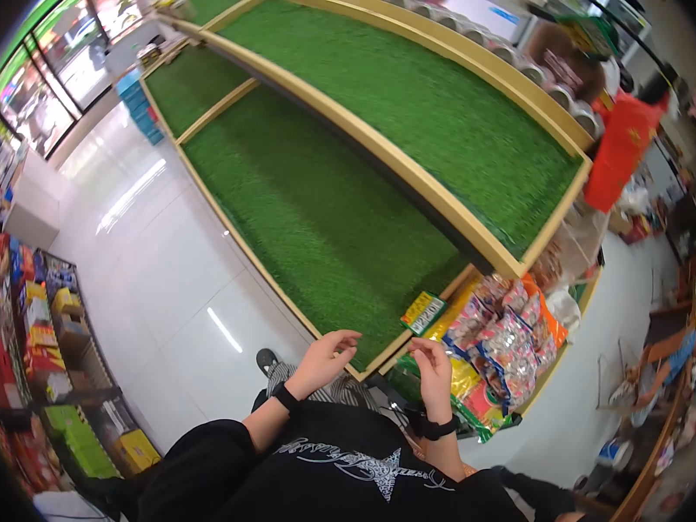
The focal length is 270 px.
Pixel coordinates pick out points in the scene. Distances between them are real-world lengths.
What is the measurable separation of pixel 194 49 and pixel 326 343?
2044 millimetres

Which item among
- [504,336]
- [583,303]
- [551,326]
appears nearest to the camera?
[504,336]

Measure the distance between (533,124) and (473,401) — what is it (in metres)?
0.668

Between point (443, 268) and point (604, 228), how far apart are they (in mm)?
787

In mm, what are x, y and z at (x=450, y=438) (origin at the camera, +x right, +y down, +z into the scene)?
(159, 284, 331)

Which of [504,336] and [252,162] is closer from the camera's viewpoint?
[504,336]

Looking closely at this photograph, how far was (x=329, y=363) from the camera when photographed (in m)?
0.388

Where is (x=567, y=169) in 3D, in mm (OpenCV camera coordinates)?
(438, -182, 374)

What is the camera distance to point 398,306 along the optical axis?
76.4 cm

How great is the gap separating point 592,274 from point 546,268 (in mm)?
551

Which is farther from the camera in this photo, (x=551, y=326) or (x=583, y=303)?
(x=583, y=303)

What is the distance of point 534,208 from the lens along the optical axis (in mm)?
391

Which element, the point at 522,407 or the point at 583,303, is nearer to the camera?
the point at 522,407

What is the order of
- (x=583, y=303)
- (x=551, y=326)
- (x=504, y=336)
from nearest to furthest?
(x=504, y=336), (x=551, y=326), (x=583, y=303)

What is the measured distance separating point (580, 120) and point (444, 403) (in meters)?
0.698

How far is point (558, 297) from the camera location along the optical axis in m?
0.710

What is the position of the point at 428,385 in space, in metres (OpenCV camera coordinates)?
(0.122, 0.192, 0.365)

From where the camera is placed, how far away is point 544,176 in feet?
1.284

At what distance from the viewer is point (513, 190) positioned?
400mm

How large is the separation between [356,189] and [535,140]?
0.578 meters

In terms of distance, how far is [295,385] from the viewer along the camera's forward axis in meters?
0.362

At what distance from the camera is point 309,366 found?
38.1 centimetres

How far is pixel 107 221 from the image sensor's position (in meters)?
3.262
